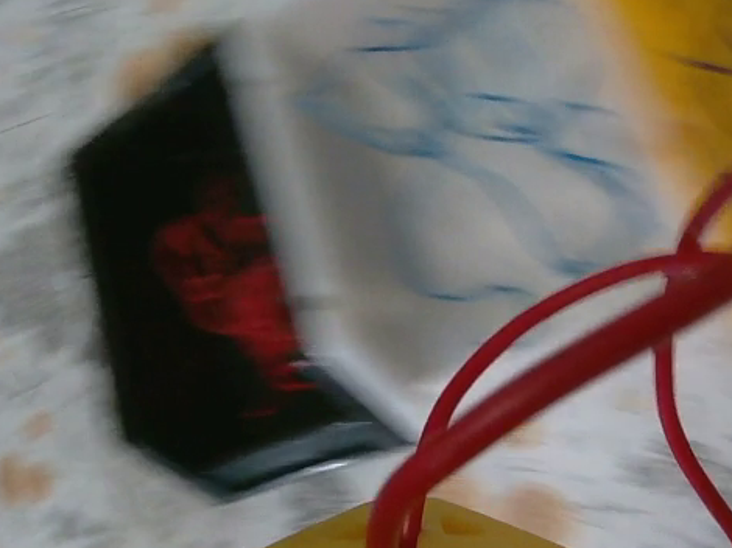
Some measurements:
more distant: the black bin near <267, 446> or the spot at pixel <175, 22> = spot at pixel <175, 22>
closest between the spot at pixel <726, 351> and the spot at pixel <77, 204> = spot at pixel <726, 351>
the yellow bin near <703, 17> range from camera (centimeters) = 21
camera depth of the spot at pixel <223, 19> (centimeters) = 36
the spot at pixel <95, 69> vs the spot at pixel <678, 347> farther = spot at pixel <95, 69>
